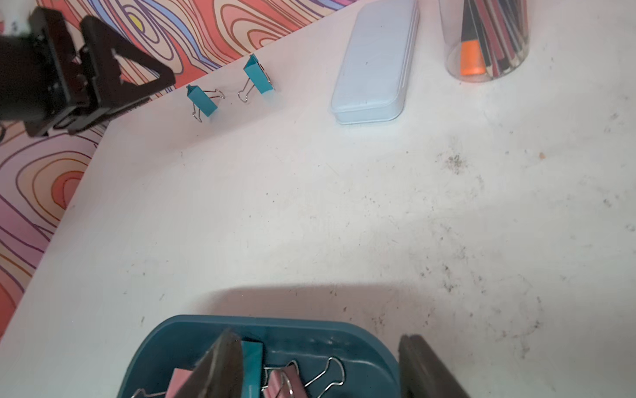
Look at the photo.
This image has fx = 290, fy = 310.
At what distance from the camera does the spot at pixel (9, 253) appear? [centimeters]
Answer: Close to 56.5 cm.
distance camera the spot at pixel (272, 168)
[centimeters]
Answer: Estimated at 40.7 cm.
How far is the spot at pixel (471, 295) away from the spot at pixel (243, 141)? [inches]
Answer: approx 14.5 in
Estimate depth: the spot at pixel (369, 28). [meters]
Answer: 0.408 m.
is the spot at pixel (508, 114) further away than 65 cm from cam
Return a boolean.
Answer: False
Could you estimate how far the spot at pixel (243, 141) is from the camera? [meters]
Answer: Estimated at 0.464 m.
